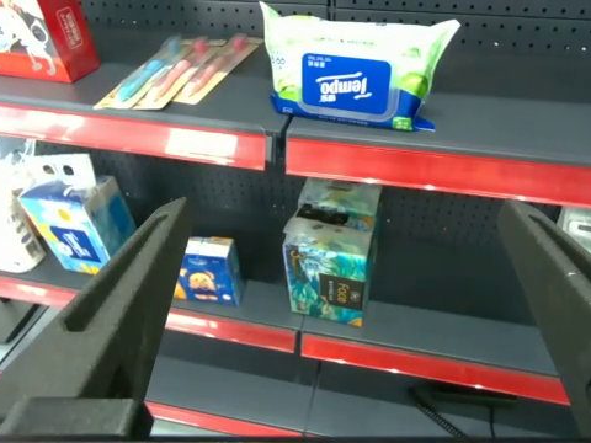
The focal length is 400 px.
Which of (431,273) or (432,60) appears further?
(431,273)

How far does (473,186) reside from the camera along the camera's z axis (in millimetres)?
408

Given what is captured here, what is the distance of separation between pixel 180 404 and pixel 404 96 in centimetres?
89.7

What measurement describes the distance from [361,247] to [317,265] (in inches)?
2.94

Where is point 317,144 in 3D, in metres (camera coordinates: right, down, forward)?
(0.025, -0.082, 0.437)

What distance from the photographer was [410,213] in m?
0.828

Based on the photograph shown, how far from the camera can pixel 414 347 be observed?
2.232ft

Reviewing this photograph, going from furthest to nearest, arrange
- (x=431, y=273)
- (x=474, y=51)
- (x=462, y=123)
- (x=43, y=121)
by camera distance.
(x=431, y=273), (x=474, y=51), (x=43, y=121), (x=462, y=123)

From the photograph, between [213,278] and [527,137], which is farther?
[213,278]

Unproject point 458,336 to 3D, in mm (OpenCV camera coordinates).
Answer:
(290, 203, 699)

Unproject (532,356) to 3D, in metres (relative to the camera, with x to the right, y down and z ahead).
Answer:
(0.403, 0.228, 0.662)

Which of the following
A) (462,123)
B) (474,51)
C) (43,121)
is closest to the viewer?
(462,123)

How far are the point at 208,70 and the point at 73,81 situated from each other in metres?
0.180

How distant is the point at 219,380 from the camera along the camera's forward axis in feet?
3.385

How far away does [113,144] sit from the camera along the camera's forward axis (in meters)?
0.500

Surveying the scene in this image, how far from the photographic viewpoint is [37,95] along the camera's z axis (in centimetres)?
53.2

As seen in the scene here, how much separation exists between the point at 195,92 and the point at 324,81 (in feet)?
0.585

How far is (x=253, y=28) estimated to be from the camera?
675 millimetres

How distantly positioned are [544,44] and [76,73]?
0.659 m

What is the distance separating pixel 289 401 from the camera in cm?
98.6

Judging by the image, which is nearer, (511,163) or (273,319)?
(511,163)

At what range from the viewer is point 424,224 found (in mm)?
838

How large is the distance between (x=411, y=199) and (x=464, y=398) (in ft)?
1.751
